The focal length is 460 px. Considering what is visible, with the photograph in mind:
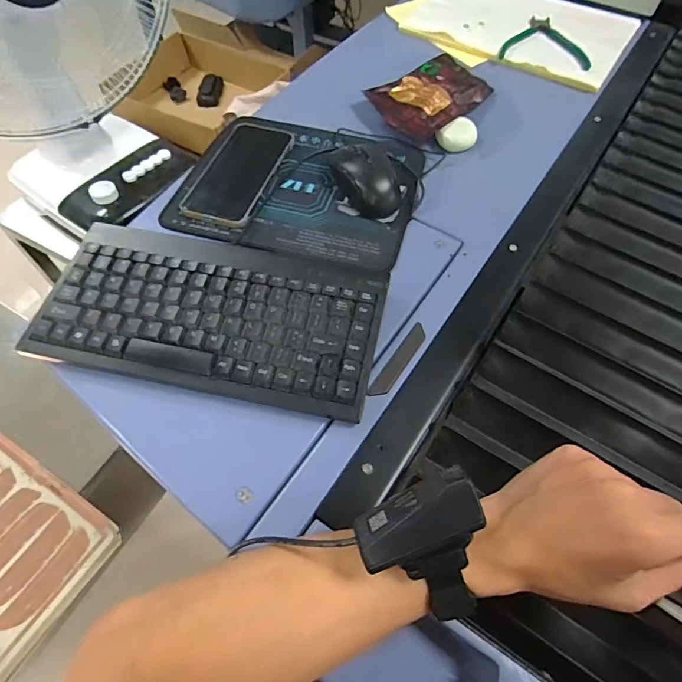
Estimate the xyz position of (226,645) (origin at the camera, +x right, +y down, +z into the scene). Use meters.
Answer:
(-0.061, 0.161, 0.242)

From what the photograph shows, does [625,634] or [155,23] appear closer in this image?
[625,634]

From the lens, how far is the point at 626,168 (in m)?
0.540

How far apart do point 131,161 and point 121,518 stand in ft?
2.078

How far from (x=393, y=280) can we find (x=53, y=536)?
0.531 meters

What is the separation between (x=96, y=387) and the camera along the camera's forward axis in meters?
0.375

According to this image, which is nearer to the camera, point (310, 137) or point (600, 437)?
point (600, 437)

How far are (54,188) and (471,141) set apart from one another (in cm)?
74.7

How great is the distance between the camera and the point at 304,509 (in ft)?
1.097

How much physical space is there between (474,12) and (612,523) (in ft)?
2.574

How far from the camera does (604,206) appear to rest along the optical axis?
52.4 centimetres

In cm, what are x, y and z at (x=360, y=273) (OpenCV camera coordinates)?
(1.8, -6.3, 42.5)

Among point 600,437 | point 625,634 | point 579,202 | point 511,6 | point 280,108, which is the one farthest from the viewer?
point 511,6

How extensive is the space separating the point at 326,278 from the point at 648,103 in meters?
0.540

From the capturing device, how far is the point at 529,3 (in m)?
0.718

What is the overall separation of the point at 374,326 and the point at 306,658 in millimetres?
243

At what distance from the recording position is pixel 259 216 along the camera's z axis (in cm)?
48.9

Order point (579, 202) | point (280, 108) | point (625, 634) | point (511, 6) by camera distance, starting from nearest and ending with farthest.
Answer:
1. point (625, 634)
2. point (579, 202)
3. point (280, 108)
4. point (511, 6)

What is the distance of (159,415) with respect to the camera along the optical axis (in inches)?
14.26

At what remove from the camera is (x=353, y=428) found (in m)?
0.361

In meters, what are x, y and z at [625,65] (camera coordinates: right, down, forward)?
(0.415, -0.401, 0.667)

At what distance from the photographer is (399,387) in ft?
1.269
